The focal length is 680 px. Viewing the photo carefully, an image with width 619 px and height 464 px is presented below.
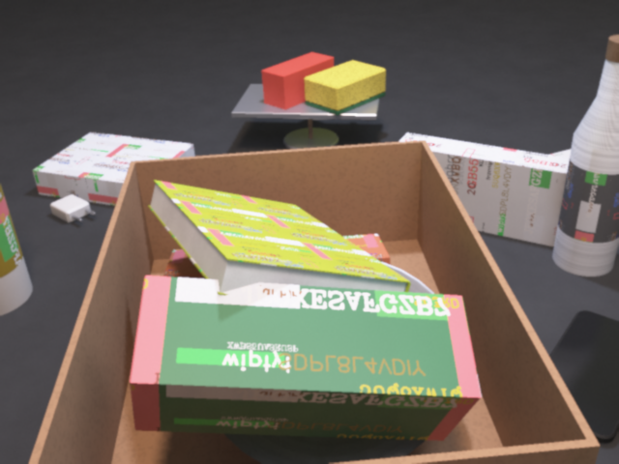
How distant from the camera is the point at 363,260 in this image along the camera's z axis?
49.6 cm

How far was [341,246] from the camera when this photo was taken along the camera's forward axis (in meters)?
0.53

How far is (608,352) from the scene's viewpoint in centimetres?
57.6

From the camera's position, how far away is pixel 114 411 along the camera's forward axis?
52.3cm

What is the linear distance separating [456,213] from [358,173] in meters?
0.15

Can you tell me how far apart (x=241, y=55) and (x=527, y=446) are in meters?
1.16

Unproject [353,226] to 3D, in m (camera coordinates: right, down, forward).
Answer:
(0.048, -0.006, 0.736)

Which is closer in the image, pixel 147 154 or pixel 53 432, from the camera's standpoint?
pixel 53 432

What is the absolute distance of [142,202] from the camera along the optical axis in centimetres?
69.9

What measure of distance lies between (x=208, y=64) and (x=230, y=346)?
1.04 m

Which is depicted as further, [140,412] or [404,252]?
[404,252]

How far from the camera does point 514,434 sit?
474 mm

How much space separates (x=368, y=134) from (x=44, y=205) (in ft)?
1.53

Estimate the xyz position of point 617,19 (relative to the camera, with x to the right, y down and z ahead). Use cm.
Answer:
(68.1, -47.0, 149.6)

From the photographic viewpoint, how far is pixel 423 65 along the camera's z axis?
4.202 ft

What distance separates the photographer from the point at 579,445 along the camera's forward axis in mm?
354

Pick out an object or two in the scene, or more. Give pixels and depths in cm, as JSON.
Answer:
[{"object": "block", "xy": [291, 79], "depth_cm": 91.1}, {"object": "phone", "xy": [592, 370], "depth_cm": 55.8}]
